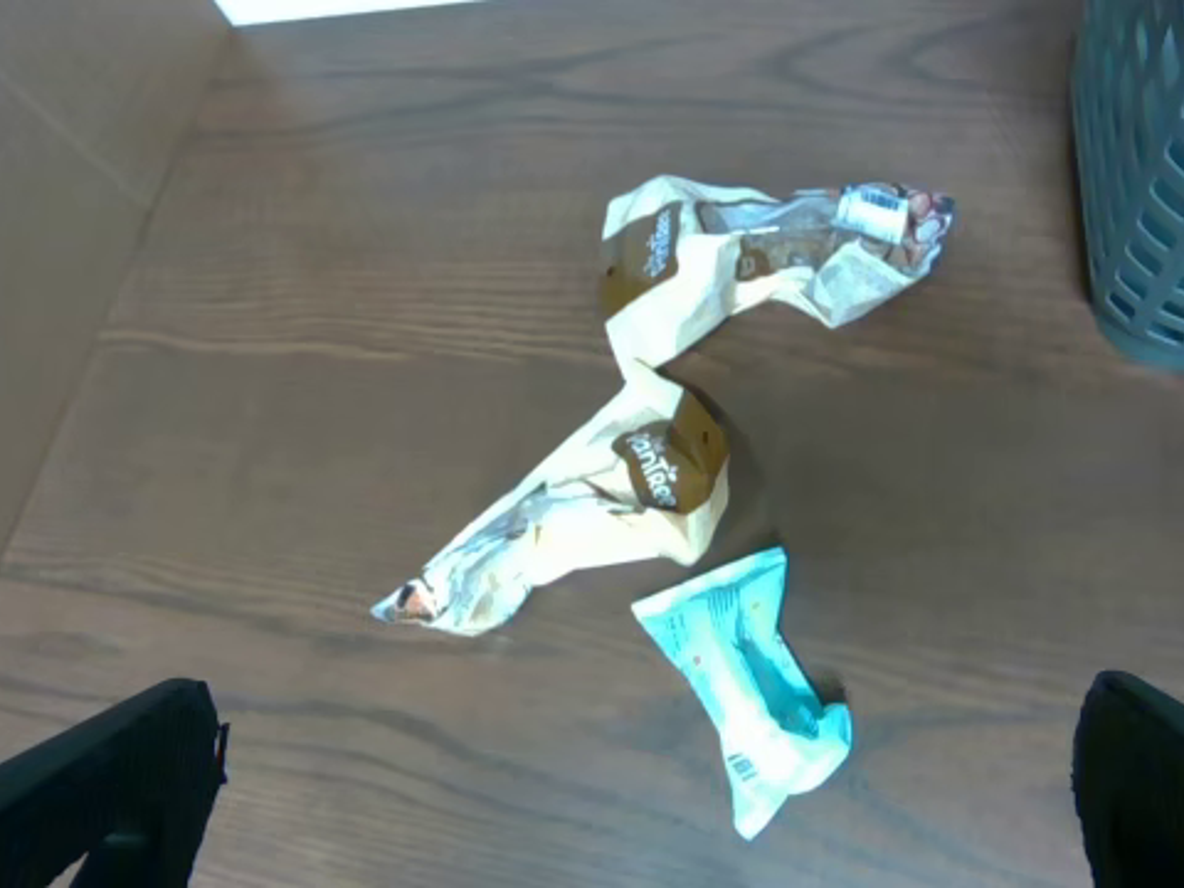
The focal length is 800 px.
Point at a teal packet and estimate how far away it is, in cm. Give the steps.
Location: (753, 691)
Edge pixels: (704, 572), (807, 791)
Apparent size = sqrt((807 - 704)^2 + (791 - 572)^2) = 242 px
Actual size ≈ 11.5 cm
Distance = focal length * actual size / apparent size = 800 * 11.5 / 242 = 38.0 cm
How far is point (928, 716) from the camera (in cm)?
39.9
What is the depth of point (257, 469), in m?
0.557
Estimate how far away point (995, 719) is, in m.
0.392
